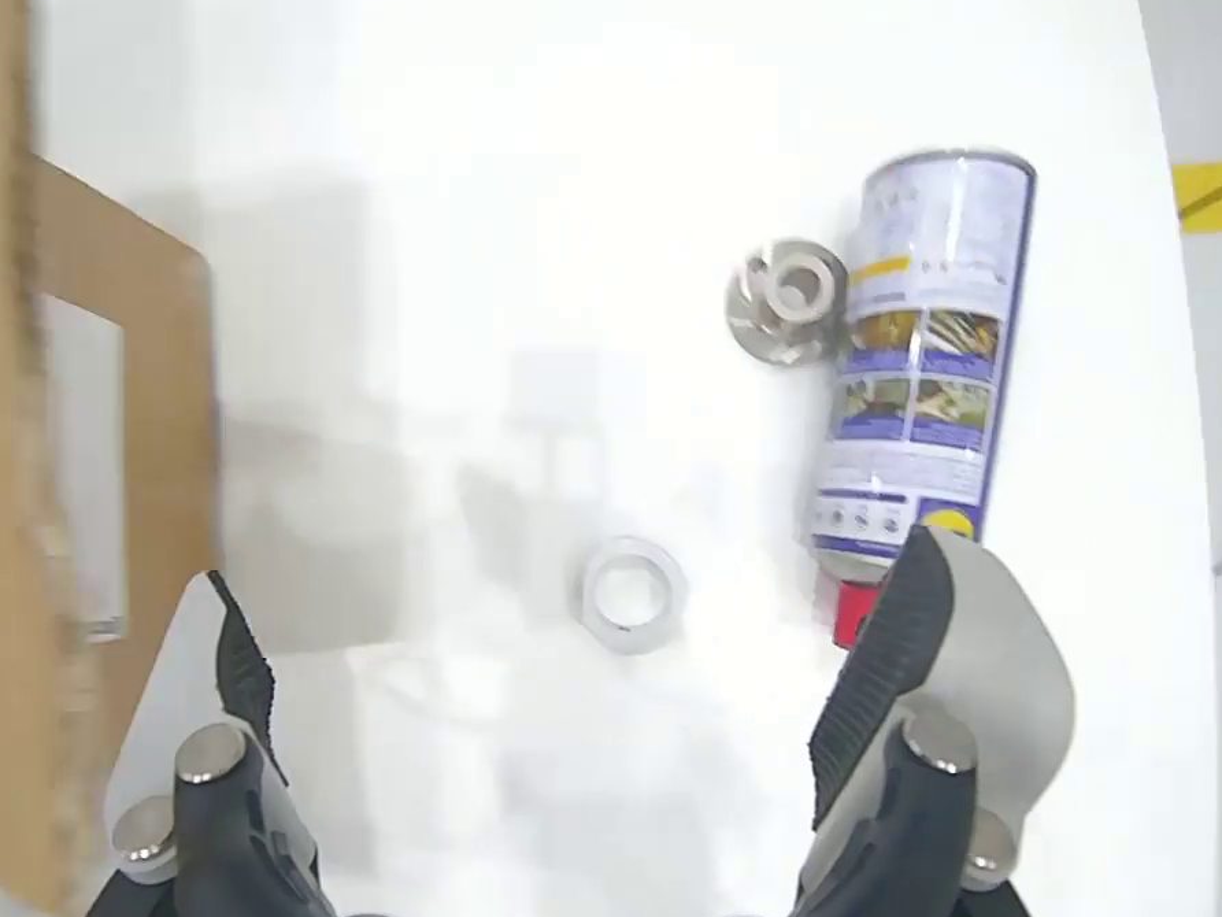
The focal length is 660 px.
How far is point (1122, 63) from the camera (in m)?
0.282
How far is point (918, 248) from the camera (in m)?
0.244
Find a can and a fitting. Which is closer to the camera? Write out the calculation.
Can: pixel (925, 370), depth ≈ 24.3 cm
Fitting: pixel (785, 303), depth ≈ 29.4 cm
Comparison: 24.3 < 29.4
Answer: can
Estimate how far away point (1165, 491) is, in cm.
28.9
